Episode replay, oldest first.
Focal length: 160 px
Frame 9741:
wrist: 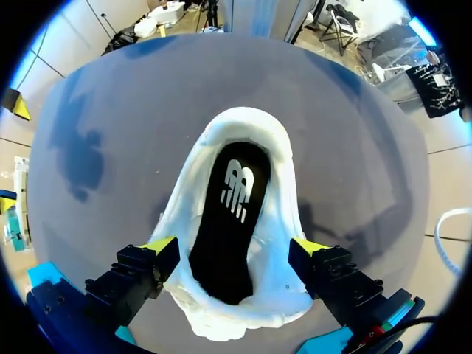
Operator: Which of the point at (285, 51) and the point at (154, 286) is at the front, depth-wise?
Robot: the point at (154, 286)
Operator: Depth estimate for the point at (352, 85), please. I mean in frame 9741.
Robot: 0.220 m
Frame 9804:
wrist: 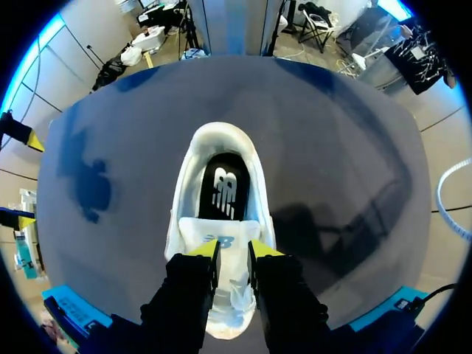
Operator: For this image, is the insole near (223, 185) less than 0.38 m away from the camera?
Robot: yes
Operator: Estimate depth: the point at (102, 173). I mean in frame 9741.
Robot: 0.189 m
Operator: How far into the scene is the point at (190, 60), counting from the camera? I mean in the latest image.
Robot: 0.276 m
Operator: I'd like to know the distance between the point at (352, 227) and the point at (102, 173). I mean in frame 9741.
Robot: 0.427 m
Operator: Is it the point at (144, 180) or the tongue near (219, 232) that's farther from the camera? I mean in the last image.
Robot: the point at (144, 180)
